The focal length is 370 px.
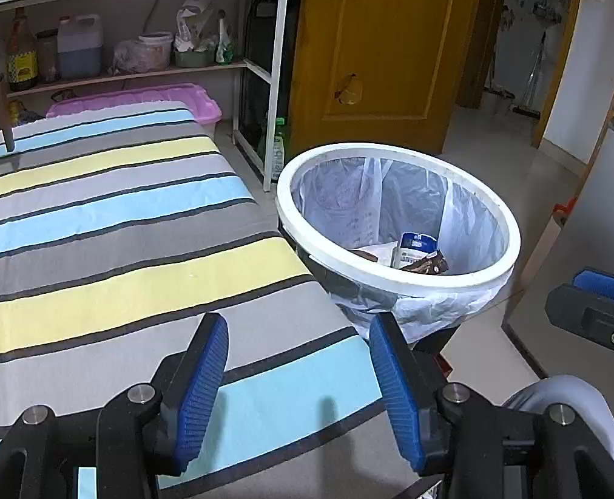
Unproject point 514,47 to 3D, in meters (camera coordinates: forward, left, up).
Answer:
(2.565, -1.852, 1.740)

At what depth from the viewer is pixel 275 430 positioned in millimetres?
170

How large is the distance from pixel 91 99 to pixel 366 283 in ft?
3.852

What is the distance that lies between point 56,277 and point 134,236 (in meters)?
0.071

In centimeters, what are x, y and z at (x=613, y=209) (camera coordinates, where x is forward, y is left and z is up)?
(56.0, -61.9, 6.7)

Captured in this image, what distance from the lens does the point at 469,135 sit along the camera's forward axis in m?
2.114

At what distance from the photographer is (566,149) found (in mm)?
1999

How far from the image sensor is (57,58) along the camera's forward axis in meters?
0.923

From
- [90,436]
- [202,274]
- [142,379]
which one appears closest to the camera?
[90,436]

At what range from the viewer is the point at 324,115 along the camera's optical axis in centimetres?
132.8

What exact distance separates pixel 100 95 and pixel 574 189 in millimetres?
2422

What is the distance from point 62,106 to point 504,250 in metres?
1.258

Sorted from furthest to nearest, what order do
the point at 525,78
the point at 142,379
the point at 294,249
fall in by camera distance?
the point at 525,78, the point at 294,249, the point at 142,379

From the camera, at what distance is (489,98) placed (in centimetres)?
269.2

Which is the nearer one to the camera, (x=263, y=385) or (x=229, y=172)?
(x=263, y=385)

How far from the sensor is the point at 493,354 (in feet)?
2.764

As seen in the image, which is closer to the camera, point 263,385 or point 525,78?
point 263,385

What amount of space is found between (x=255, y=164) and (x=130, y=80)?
1.873 ft

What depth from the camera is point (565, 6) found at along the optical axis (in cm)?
223.6

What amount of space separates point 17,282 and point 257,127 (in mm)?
1234

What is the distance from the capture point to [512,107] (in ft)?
9.250

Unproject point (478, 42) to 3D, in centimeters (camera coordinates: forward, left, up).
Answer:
(231.0, -132.8, 155.6)

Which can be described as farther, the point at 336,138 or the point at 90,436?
the point at 336,138
